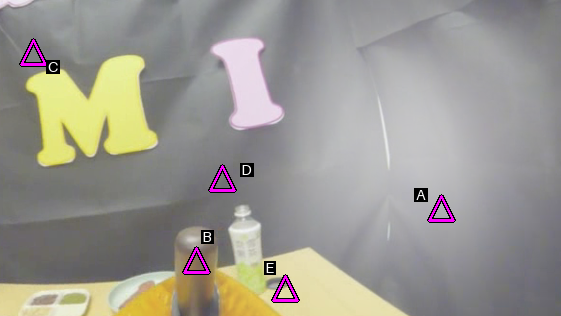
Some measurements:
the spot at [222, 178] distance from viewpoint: 86 cm
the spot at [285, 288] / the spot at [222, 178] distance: 41 cm
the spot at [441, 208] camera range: 82 cm
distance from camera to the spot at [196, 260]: 9 cm
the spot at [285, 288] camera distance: 58 cm
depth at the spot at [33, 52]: 63 cm
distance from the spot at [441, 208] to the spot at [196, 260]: 91 cm
